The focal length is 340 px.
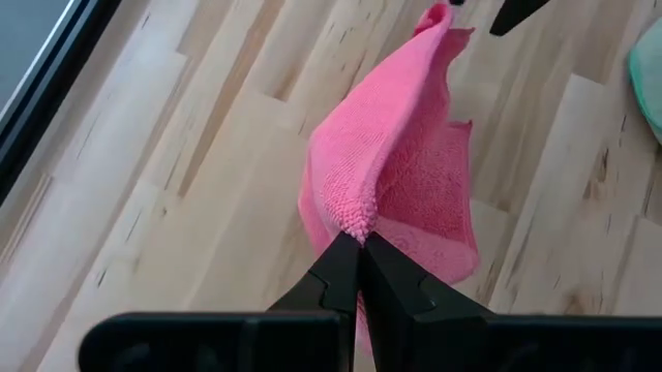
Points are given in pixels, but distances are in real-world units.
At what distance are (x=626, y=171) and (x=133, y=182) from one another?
1.355 feet

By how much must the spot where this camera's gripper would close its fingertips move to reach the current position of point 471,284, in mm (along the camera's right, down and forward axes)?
(100, 58, 159)

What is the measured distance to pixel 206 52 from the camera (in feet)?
0.95

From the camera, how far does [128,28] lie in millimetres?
291

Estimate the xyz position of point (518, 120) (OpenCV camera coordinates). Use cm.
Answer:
(15.8, -5.9, 28.4)

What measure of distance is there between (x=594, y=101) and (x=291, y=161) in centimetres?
26.6

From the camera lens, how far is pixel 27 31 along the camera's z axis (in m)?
0.29

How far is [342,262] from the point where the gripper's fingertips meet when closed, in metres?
0.03

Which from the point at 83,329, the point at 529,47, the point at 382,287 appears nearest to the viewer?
the point at 382,287

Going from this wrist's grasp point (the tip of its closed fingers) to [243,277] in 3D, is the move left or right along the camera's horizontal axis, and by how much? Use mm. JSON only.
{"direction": "left", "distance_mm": 82}

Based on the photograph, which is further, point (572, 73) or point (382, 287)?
point (572, 73)

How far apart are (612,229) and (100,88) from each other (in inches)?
17.61

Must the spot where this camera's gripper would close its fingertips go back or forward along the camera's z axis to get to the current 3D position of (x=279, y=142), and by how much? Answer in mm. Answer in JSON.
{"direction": "forward", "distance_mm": 171}

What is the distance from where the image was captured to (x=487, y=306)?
26.6cm

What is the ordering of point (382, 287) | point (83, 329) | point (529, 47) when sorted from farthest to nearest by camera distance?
point (529, 47) > point (83, 329) > point (382, 287)

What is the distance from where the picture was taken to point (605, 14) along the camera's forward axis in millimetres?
296

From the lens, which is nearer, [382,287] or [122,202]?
[382,287]

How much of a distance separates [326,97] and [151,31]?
0.541ft

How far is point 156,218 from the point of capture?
0.27 meters

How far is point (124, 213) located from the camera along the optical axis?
0.27m

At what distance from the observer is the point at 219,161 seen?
0.28m

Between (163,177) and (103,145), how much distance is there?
0.06m

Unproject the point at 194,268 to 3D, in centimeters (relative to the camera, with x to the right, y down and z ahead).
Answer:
(-11.2, 6.3, 26.8)

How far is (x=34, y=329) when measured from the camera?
26.1cm

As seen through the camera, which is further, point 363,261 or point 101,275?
point 101,275

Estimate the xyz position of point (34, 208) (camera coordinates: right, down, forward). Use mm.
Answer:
(-246, 16, 272)

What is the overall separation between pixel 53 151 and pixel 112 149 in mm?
49
